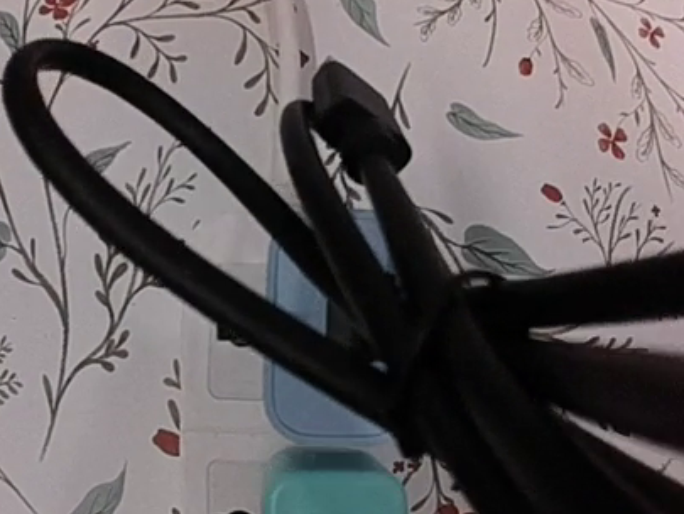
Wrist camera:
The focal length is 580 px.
sensor-to-spot at [264, 93] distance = 19 centimetres
closer to camera (the spot at [607, 2] vs the spot at [61, 403]) = The spot at [61, 403]
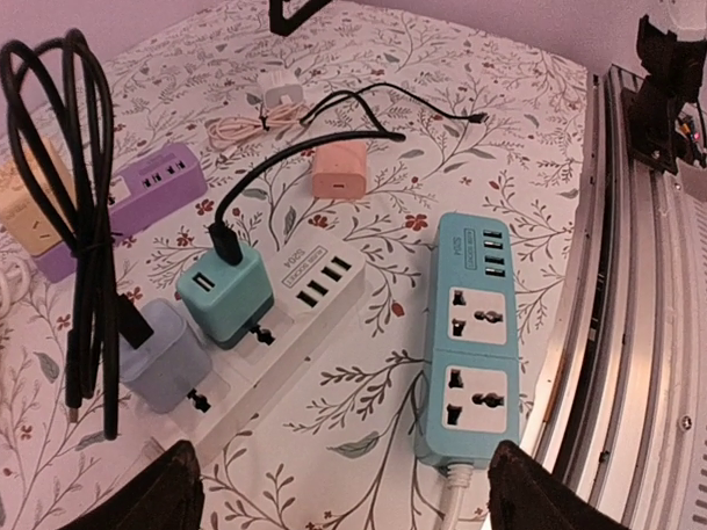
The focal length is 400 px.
sensor-to-spot at [73, 470] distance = 18 centimetres
closer to camera (the spot at [16, 436] vs the spot at [662, 179]) = The spot at [16, 436]
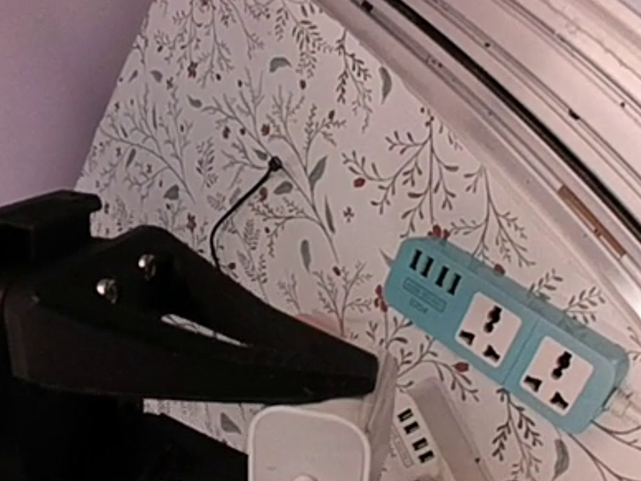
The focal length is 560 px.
sensor-to-spot at [584, 159] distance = 30 centimetres
closer to camera (the spot at [403, 405] vs the spot at [182, 257]) = The spot at [182, 257]
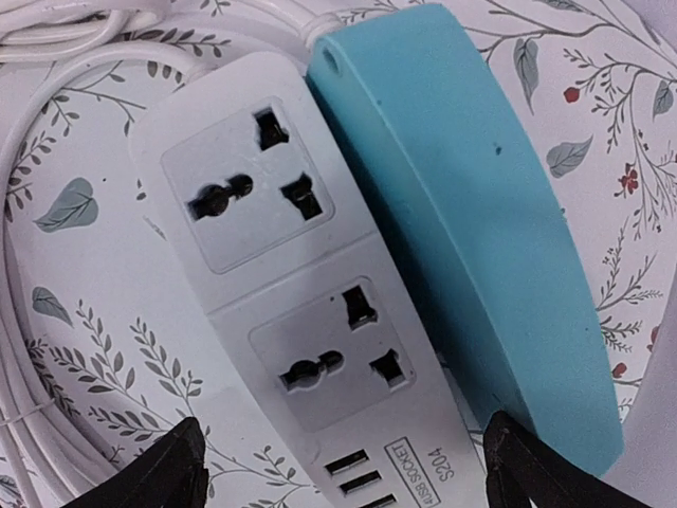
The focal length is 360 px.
sensor-to-spot at [96, 322] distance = 11 centimetres
closer to camera (the spot at [615, 34] vs the spot at [95, 37]) = The spot at [95, 37]
